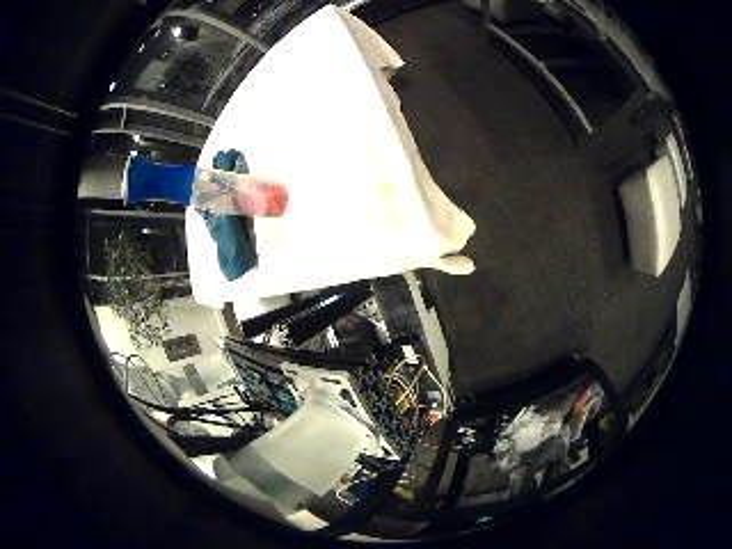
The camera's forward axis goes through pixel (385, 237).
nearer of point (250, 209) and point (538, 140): Point (250, 209)
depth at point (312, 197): 237 millimeters
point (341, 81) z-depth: 236 millimeters
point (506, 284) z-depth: 671 millimeters
